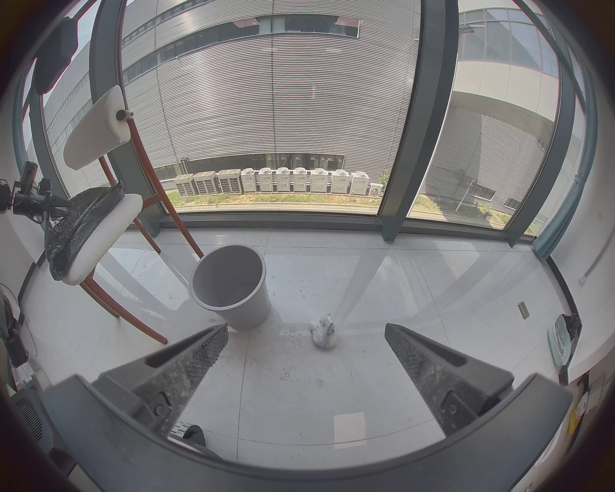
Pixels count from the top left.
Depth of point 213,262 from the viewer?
Estimated at 0.47 metres.
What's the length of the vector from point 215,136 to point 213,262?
0.58 metres or so.
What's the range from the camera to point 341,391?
The depth is 0.39 metres.
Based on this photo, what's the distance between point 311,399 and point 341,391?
Just about 0.09 metres.
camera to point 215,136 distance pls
0.61 metres.
